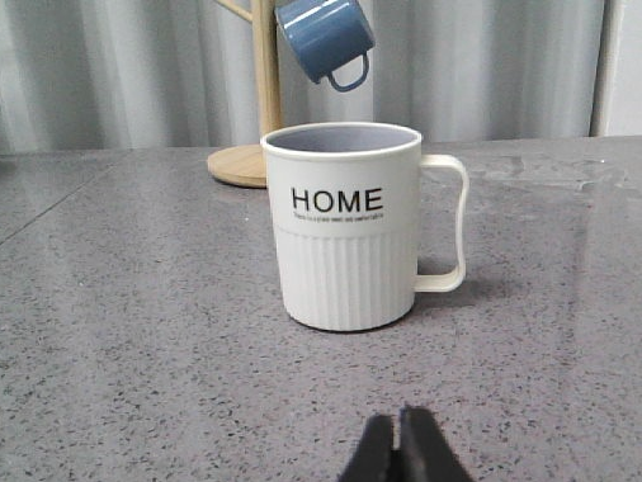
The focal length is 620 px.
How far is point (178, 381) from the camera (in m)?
0.294
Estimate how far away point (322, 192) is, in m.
0.297
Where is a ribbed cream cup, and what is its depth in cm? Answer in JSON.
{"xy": [352, 228], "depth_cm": 30.6}
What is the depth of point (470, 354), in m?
0.314
